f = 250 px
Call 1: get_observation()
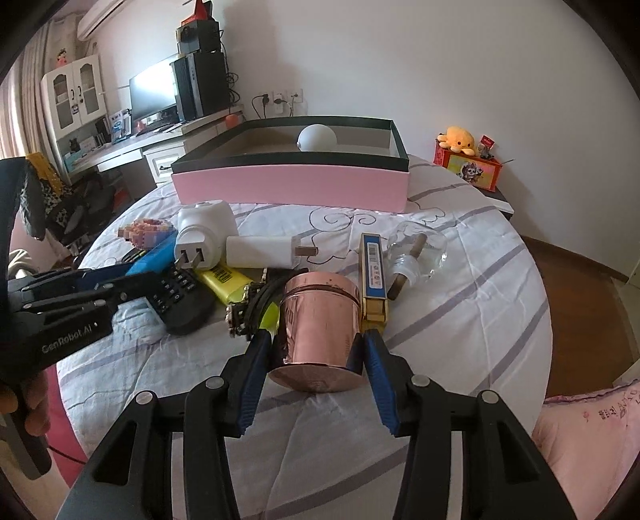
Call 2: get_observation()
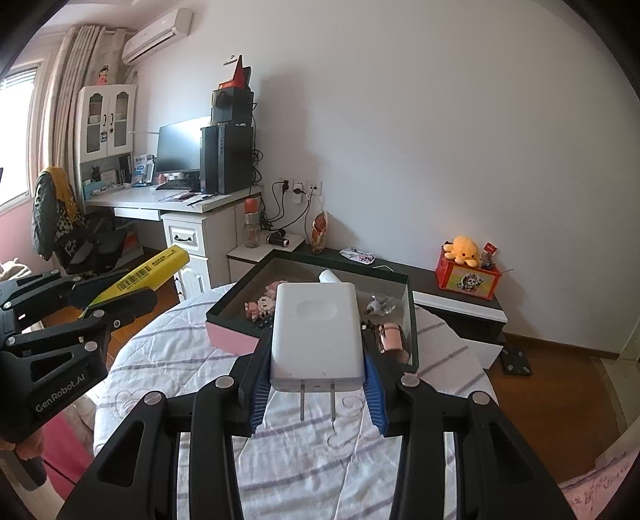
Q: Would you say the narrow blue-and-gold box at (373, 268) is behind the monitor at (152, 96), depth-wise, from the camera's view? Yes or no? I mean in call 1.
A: No.
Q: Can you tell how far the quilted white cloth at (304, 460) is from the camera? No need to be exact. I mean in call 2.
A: Around 20 cm.
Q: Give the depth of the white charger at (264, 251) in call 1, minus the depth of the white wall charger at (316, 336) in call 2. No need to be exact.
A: 6 cm.
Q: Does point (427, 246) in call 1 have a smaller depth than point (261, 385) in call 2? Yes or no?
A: No.
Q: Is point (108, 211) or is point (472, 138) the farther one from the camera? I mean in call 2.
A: Point (108, 211).
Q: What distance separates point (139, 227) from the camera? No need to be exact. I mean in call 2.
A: Around 195 cm.
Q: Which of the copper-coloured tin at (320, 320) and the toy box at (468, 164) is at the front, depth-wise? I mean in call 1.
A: The copper-coloured tin.
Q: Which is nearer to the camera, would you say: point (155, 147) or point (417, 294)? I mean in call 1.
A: Point (417, 294).
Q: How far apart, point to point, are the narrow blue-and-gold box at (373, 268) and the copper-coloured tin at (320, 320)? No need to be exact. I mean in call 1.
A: Around 7 cm.
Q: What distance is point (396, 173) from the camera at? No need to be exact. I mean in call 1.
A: Around 21 cm.
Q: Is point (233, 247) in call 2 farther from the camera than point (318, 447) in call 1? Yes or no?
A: Yes.
